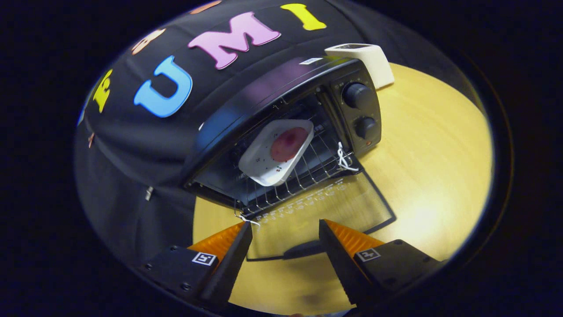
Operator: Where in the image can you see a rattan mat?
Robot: I can't answer that: there isn't a rattan mat in the photo.
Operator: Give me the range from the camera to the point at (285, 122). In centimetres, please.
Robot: The point at (285, 122) sits about 29.2 centimetres away.
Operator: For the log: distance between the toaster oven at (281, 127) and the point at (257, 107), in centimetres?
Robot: About 15.2 centimetres.
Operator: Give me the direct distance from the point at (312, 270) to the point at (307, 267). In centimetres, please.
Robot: approx 1.1 centimetres
